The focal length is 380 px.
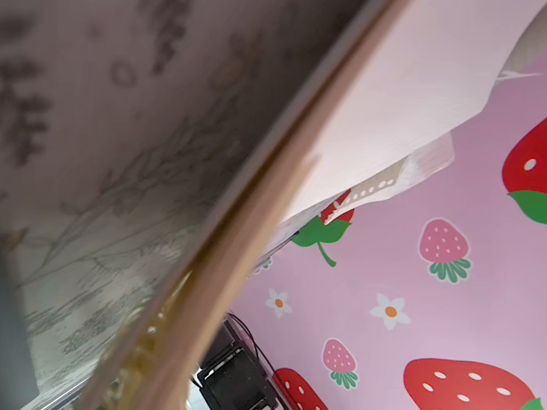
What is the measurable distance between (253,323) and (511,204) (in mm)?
506

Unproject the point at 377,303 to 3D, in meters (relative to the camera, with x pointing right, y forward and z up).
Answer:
(0.168, 0.742, -0.161)

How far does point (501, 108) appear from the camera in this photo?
61.4 centimetres

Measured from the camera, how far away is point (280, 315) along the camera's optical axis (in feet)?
2.749

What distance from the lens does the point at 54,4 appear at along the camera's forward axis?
0.090 ft

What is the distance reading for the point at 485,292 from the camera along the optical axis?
0.668 m

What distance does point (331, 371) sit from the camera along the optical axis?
0.809 metres

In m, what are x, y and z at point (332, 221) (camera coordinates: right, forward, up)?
(0.096, 0.745, -0.028)

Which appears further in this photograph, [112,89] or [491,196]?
[491,196]

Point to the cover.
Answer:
(257,196)

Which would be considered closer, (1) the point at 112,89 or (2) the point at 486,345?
(1) the point at 112,89

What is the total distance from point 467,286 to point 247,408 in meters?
0.380

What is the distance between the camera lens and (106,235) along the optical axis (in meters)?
0.075

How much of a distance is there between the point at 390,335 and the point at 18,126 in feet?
2.534

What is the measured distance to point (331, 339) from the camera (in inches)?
31.29

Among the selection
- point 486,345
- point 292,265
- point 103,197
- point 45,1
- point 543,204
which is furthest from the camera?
point 292,265

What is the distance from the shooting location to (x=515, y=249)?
64.2 centimetres

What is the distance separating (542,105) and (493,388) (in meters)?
0.393
